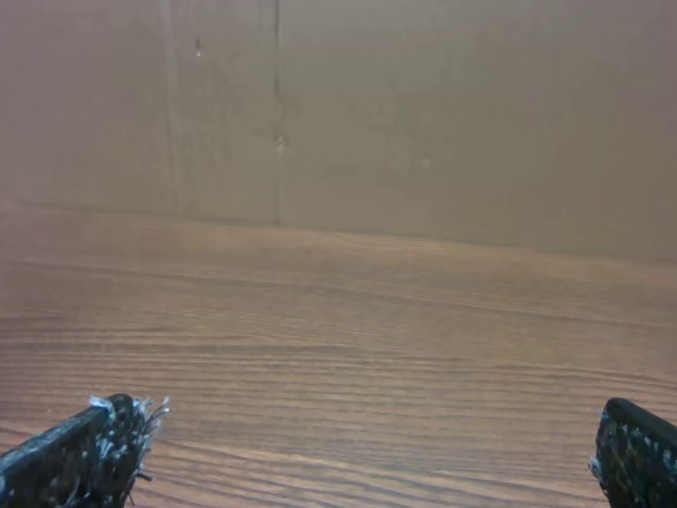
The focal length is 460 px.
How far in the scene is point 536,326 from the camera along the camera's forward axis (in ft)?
1.444

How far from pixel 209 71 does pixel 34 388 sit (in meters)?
0.404

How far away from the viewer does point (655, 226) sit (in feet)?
1.864

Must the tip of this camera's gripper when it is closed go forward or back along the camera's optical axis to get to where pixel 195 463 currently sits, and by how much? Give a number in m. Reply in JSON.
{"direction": "forward", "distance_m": 0.206}

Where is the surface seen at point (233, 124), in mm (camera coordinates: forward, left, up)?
(608, 135, 169)

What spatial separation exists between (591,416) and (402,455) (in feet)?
0.506

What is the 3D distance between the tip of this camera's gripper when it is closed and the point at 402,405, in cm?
26.7

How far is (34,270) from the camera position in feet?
1.719

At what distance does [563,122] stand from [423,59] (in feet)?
0.611

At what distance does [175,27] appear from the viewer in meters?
0.568

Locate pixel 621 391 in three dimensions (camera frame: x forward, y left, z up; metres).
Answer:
(0.359, -0.235, -0.114)

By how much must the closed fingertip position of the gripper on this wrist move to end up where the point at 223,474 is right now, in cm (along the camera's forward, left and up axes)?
(19.8, 7.9, -10.4)

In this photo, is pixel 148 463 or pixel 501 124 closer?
pixel 148 463

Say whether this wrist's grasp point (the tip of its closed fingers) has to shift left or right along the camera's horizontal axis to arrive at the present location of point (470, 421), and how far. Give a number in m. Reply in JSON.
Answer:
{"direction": "right", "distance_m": 0.091}

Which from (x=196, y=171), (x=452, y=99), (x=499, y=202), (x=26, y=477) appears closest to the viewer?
(x=26, y=477)

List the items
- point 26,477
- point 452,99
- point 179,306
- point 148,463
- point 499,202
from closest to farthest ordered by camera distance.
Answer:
point 26,477, point 148,463, point 179,306, point 452,99, point 499,202

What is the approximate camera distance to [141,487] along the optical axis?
11.23 inches

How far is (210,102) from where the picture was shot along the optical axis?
60.0 centimetres

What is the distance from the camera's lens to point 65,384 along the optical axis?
0.364 metres

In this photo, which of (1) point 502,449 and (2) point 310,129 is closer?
(1) point 502,449

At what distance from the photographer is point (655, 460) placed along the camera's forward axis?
7.2cm

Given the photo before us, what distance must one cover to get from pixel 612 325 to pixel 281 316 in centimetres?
33.6

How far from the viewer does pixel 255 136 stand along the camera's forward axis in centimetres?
61.0

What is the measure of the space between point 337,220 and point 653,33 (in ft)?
1.432

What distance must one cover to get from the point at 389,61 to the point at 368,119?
73 mm

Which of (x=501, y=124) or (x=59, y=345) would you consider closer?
(x=59, y=345)

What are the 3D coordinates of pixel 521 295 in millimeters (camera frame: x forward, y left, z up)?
(497, -205, -46)
